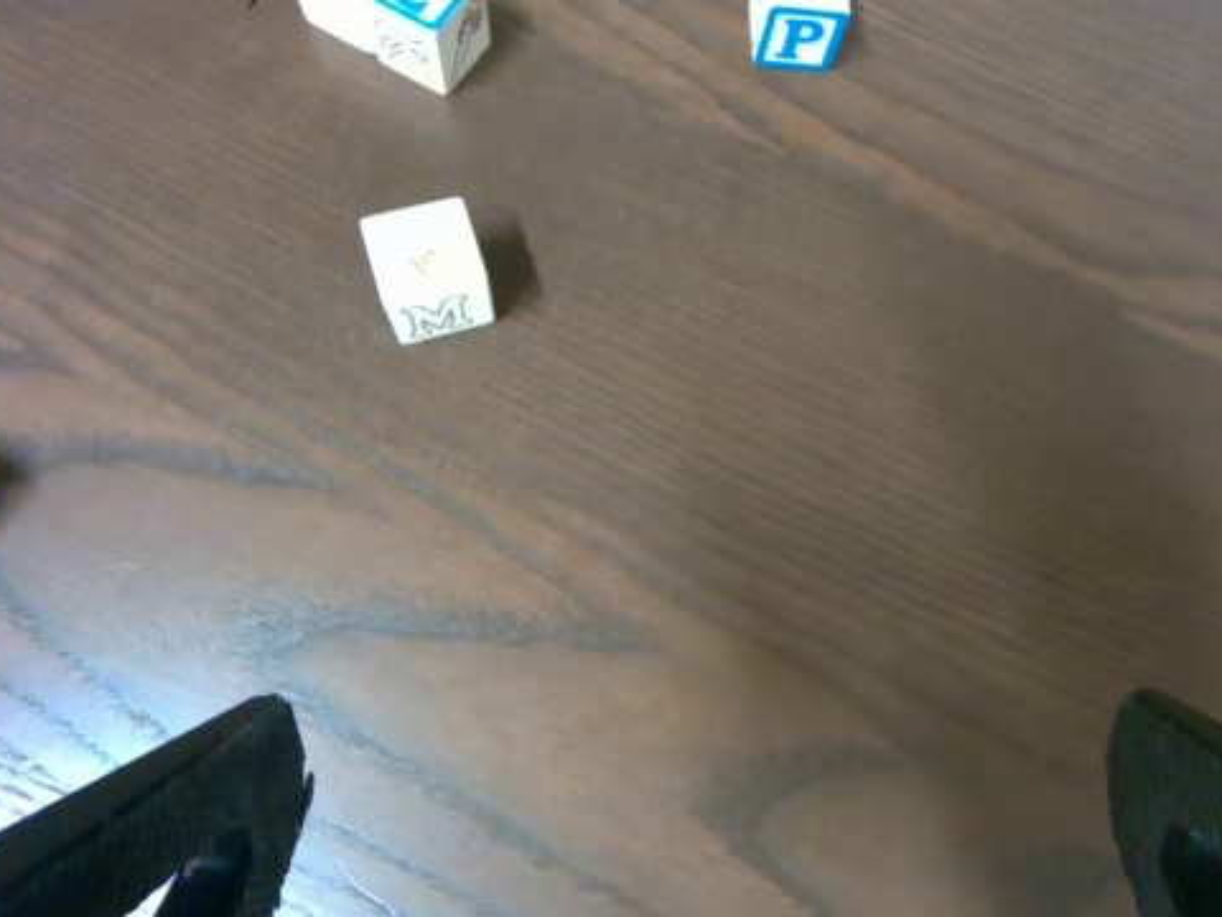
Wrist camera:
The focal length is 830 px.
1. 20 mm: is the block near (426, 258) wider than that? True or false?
True
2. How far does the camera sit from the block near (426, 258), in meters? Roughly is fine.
0.24
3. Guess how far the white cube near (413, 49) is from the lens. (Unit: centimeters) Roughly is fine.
27
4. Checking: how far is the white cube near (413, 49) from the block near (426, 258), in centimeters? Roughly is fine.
9
